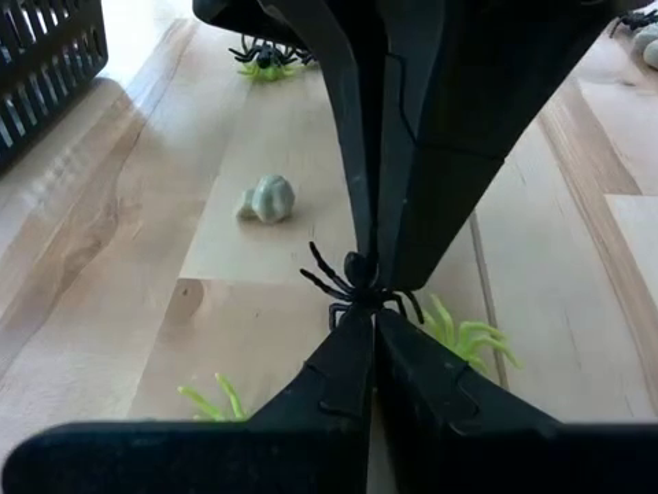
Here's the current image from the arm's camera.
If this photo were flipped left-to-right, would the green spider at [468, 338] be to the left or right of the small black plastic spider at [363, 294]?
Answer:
left
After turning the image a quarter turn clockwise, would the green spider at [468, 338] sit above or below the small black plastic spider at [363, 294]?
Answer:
below
